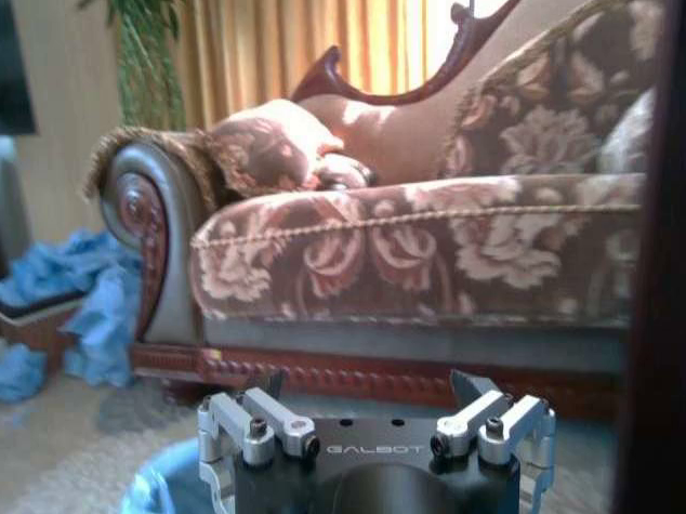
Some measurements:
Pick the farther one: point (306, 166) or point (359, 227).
point (306, 166)
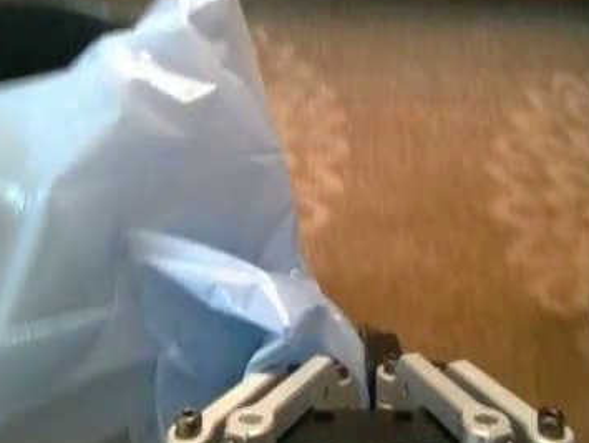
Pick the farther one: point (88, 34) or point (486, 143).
point (486, 143)
